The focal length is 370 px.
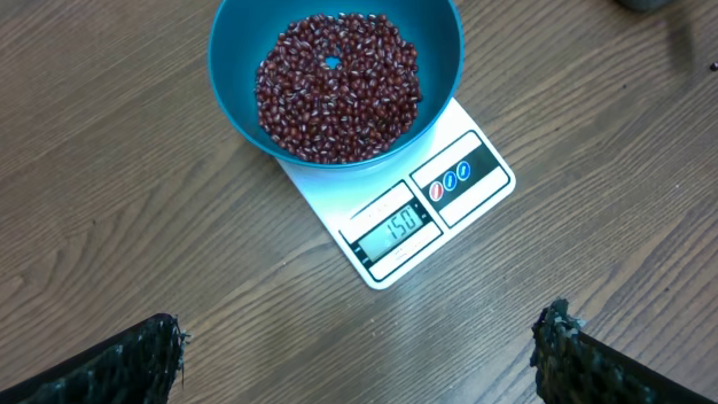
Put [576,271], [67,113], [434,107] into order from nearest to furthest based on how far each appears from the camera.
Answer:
[434,107] < [576,271] < [67,113]

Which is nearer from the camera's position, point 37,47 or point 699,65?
point 699,65

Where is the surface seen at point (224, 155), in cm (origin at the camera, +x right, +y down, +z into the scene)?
(-12.2, -4.2, 33.9)

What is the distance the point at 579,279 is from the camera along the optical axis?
306mm

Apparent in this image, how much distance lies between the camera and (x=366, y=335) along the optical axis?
30.3cm

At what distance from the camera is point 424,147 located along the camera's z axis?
1.013 ft

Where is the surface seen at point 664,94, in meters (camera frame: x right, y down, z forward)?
(0.279, -0.098, 0.335)

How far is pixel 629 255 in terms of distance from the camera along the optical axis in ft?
1.012

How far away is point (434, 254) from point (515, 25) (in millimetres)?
233

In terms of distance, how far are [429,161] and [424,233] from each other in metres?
0.060

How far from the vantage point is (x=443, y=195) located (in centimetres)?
30.6

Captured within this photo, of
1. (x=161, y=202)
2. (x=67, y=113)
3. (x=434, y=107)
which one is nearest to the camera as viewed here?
(x=434, y=107)

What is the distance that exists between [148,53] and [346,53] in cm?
20.9

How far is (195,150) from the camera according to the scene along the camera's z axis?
1.120ft

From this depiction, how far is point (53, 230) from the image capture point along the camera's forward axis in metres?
0.331

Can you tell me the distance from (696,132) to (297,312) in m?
0.385

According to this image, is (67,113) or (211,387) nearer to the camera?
(211,387)

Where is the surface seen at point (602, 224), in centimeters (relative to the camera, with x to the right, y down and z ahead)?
(20.8, 1.9, 31.4)

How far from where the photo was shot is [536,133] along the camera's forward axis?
33.2 cm

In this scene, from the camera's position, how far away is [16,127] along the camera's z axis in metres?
0.354

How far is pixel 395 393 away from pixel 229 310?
15.1 centimetres

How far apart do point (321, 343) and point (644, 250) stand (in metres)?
0.281

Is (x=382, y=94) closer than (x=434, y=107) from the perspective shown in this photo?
No
